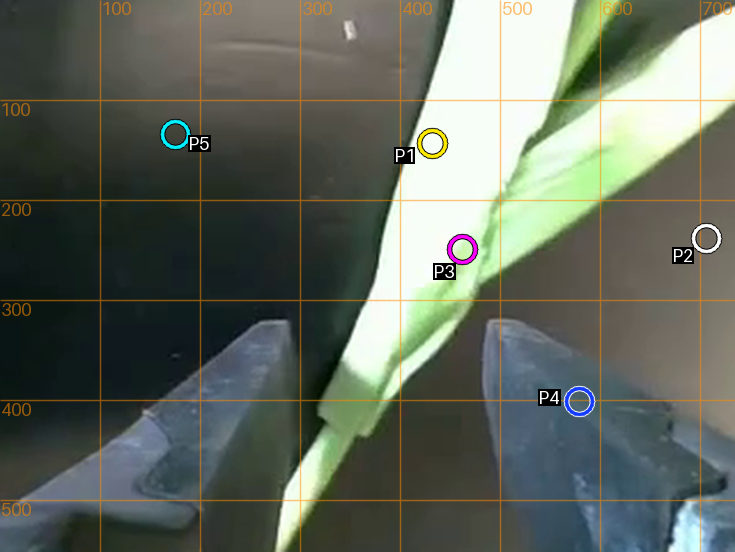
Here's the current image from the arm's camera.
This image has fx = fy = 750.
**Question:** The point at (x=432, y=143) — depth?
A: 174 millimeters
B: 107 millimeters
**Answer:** B

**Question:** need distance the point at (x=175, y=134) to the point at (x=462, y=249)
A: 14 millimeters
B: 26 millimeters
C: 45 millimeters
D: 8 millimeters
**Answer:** C

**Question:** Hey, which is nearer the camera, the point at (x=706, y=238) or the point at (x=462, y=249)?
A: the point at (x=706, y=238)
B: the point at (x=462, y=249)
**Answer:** B

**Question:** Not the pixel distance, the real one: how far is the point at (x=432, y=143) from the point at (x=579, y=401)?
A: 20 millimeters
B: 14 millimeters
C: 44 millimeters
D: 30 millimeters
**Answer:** C

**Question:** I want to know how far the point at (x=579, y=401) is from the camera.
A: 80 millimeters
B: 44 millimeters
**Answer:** A

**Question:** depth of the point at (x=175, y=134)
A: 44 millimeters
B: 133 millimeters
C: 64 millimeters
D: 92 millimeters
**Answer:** D

